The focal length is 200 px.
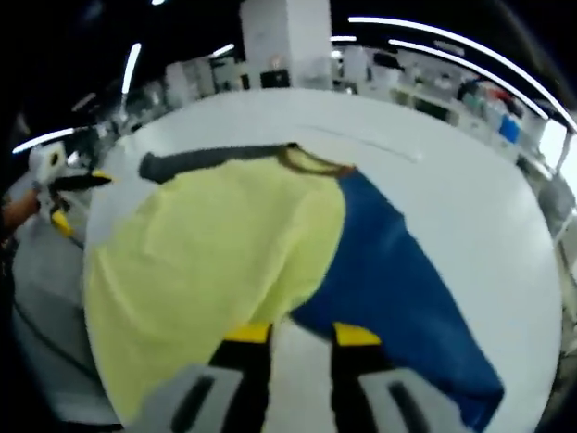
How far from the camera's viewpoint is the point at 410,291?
13.6 centimetres

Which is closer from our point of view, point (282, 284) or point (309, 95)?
point (282, 284)

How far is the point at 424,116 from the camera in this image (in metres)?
0.610

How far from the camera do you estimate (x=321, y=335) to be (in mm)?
124

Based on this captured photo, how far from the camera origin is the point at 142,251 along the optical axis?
198 millimetres

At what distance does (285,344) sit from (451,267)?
0.183m

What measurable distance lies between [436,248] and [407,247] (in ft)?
0.139

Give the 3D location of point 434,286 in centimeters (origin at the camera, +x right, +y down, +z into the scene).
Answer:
(13.7, 6.2, 13.5)

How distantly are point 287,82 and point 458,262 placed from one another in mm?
2855

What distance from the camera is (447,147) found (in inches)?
14.55

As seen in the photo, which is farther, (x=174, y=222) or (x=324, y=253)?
(x=174, y=222)

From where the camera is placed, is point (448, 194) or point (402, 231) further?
point (448, 194)

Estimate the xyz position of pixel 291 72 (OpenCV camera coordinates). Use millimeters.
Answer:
(9, -2005, 2161)

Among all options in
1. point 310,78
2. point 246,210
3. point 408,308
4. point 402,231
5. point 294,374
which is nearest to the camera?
point 294,374

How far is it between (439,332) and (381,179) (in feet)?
0.718

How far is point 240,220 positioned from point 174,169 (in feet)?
0.829

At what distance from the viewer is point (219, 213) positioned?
9.04 inches

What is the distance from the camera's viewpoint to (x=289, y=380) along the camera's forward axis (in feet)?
0.330

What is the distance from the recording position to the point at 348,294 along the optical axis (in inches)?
5.63

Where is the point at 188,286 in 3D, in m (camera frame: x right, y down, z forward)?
(-0.097, 0.064, 0.160)

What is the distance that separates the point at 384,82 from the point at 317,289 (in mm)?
2498

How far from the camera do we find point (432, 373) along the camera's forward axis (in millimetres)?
79

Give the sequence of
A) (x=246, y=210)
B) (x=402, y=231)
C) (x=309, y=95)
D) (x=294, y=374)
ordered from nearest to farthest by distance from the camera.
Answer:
(x=294, y=374) → (x=402, y=231) → (x=246, y=210) → (x=309, y=95)
